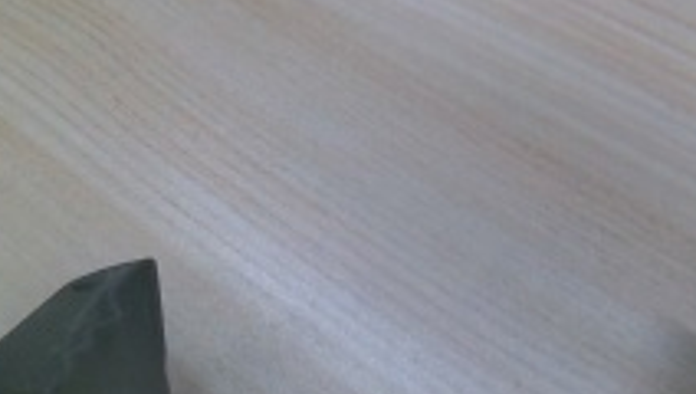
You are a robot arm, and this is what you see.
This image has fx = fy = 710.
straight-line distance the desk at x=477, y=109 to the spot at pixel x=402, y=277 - 3.7 cm
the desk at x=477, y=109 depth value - 13.2 cm
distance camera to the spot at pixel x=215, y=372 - 10.6 cm
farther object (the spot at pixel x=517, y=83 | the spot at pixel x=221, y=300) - The spot at pixel x=517, y=83
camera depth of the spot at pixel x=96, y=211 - 12.2 cm
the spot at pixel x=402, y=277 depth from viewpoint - 11.3 cm
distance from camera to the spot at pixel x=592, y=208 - 12.0 cm
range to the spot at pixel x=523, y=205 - 12.1 cm
